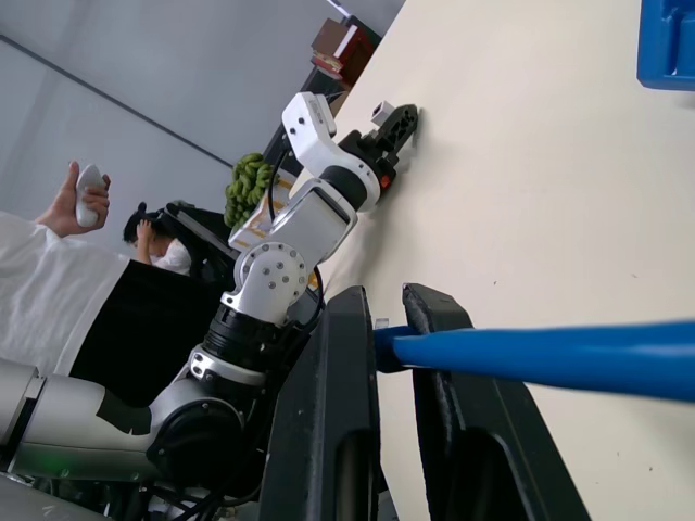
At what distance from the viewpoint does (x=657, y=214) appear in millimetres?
186

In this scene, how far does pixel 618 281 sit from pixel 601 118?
0.100 metres

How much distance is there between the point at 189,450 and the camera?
1.036ft

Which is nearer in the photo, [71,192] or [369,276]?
[369,276]

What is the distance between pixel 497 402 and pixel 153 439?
32.3cm

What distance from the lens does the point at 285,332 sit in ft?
1.173

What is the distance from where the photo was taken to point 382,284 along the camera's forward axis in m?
0.360

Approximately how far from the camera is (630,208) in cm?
19.7

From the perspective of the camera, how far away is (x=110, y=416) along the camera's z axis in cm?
32.0

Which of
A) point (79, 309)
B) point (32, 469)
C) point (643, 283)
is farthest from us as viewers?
point (79, 309)

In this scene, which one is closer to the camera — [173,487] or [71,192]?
[173,487]

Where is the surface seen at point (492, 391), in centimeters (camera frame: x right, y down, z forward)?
(2.2, 1.9, 6.3)

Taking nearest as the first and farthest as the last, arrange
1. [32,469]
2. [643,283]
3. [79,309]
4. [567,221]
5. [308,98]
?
[643,283]
[567,221]
[32,469]
[308,98]
[79,309]

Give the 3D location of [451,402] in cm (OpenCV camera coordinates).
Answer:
(1.6, 2.1, 6.2)

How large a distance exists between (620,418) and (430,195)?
8.96 inches

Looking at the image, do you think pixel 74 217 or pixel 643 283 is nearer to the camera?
pixel 643 283

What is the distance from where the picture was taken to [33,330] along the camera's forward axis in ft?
2.426

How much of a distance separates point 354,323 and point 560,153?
0.225m

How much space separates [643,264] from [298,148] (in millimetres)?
288

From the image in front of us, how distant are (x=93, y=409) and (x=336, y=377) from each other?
328 mm

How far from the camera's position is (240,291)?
34.3 centimetres

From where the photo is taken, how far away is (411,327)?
8.5cm

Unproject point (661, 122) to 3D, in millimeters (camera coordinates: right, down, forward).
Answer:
(153, -66, 203)
